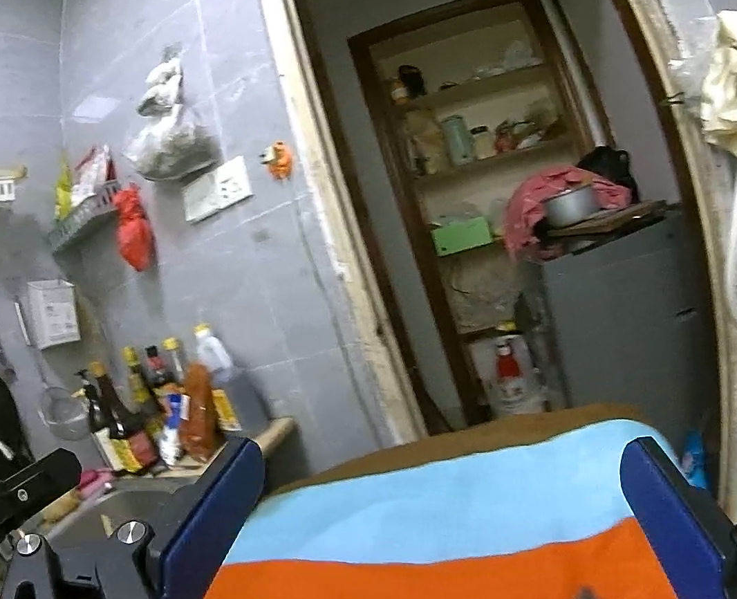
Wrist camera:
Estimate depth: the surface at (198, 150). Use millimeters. 779 mm
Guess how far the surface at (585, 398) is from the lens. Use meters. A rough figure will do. 1.05 m
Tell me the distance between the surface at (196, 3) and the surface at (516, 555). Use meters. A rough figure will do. 1.17 m
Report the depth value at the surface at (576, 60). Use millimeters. 1520 mm
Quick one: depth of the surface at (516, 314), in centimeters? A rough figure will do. 170 cm
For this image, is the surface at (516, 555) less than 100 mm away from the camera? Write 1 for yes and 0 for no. 0
